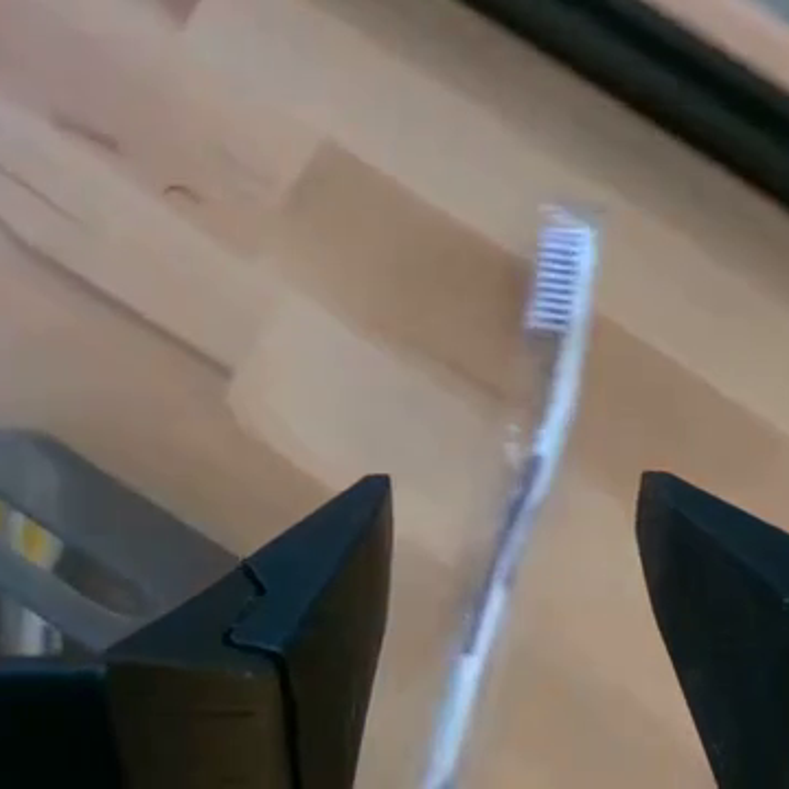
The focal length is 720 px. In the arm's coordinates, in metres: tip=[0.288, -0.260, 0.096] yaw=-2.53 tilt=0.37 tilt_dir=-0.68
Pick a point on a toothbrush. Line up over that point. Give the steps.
Toothbrush: at (553, 430)
Spot straight below the gripper: (536, 450)
Error right in the picture ~ 0.005 m
Error up in the picture ~ 0.006 m
Picture right, in the arm's axes = (cos(yaw), sin(yaw)) = (cos(-2.53), sin(-2.53)) = (-0.819, -0.574)
Picture up, in the arm's axes = (-sin(yaw), cos(yaw)) = (0.574, -0.819)
Move = error right * picture right + error up * picture up = 0.005 * (-0.819, -0.574) + 0.006 * (0.574, -0.819) = (-0.001, -0.008) m
Target = tip + move = (0.288, -0.260) + (-0.001, -0.008) = (0.287, -0.268) m
Distance to move = sqrt((-0.001)**2 + (-0.008)**2) = 0.008 m
Already lined up (within 0.02 m)? 0.008 < 0.02, so yes
